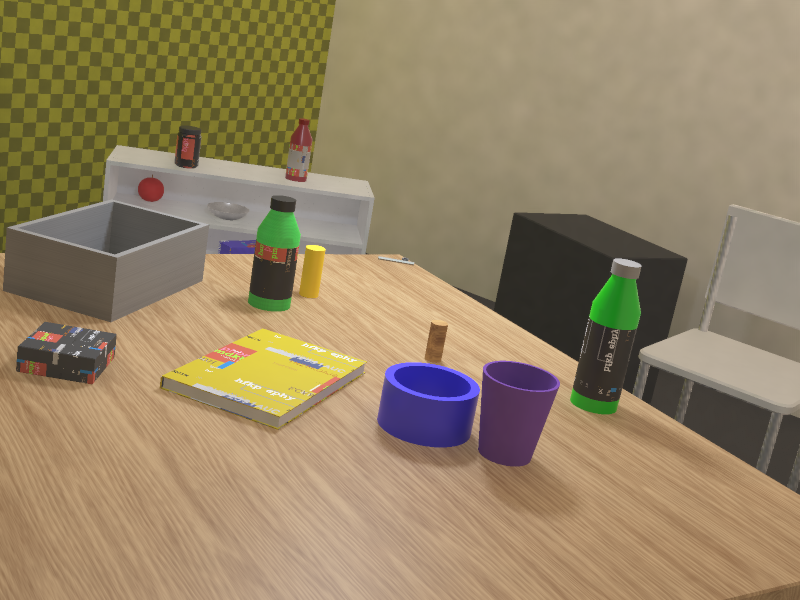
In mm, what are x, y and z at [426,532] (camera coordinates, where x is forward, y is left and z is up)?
(877, -21, -186)

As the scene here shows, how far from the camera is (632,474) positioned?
105.1 centimetres

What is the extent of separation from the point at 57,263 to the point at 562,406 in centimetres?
57.5

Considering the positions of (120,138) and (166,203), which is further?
(120,138)

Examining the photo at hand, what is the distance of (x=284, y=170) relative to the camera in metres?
3.256

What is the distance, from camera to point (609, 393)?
1.180 metres

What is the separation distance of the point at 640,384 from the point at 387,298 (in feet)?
5.700

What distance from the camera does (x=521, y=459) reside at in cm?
102.2

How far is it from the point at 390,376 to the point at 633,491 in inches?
9.91

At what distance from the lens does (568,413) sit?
117.3cm

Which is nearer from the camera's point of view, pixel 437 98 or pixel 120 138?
pixel 120 138

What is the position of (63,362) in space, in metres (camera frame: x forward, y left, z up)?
(1.031, 0.317, -0.059)

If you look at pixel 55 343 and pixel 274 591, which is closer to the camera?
pixel 274 591

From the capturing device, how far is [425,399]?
1019 mm

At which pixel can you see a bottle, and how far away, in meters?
[275,257], 1.304 meters

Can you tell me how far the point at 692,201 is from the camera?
4226 mm

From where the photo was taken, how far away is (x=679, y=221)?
4.269 metres

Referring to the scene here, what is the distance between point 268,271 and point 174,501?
492 millimetres
